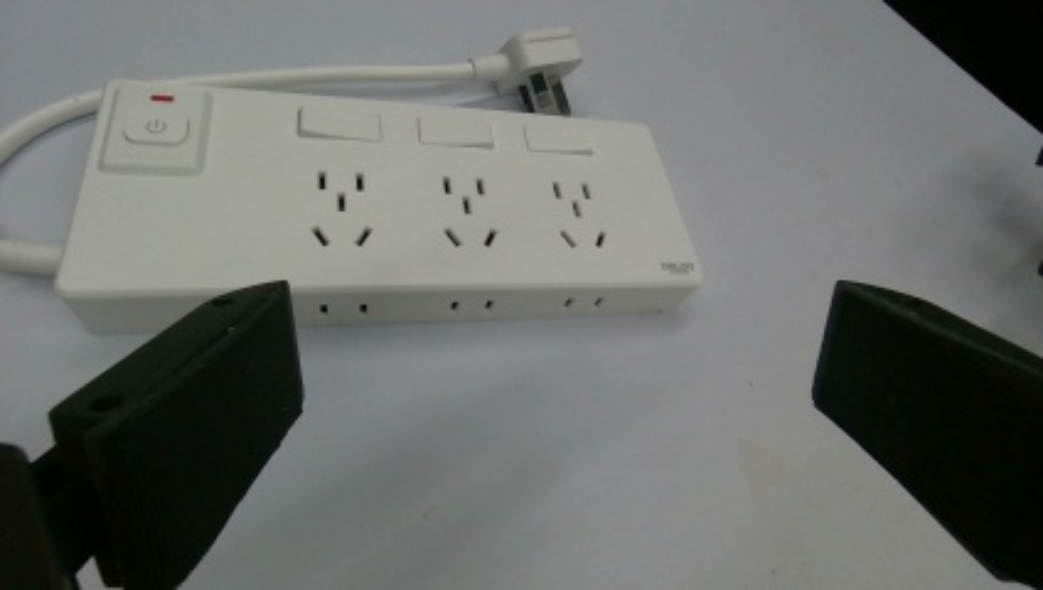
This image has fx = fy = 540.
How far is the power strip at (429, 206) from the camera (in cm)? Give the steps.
Actual span ≈ 20.8 cm
Endpoints: (77, 206), (675, 206)
Span in pixels = 675 - 77 = 598 px
Distance = focal length * actual span / span in pixels = 540 * 20.8 / 598 = 18.8 cm
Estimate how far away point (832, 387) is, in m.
0.091
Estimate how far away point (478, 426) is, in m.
0.185
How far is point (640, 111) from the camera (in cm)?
28.5
